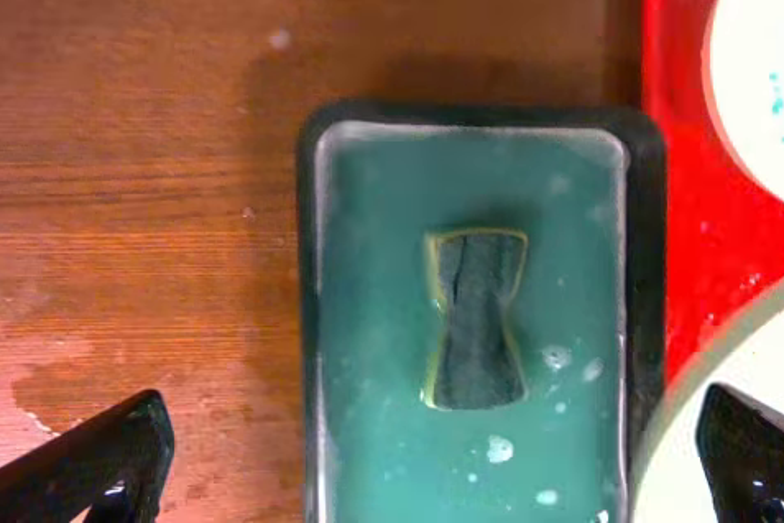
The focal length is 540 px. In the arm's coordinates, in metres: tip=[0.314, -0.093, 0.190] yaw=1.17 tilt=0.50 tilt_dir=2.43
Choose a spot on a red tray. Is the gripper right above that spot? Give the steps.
Red tray: pixel (742, 237)
Spot straight below the gripper: (377, 295)
Offset right in the picture ≈ 0.225 m
Offset up in the picture ≈ 0.033 m
Picture right, in the arm's axes = (cos(yaw), sin(yaw)) = (cos(1.17), sin(1.17)) = (0.390, 0.921)
Picture up, in the arm's axes = (-sin(yaw), cos(yaw)) = (-0.921, 0.390)
Move = offset right × picture right + offset up × picture up = 0.225 × (0.390, 0.921) + 0.033 × (-0.921, 0.390) = (0.057, 0.220) m
Target = tip + move = (0.314, -0.093) + (0.057, 0.220) = (0.371, 0.127) m
Length of the move = √(0.057² + 0.220²) = 0.227 m
Lined up (within 0.02 m)? 0.227 ≥ 0.02, so no
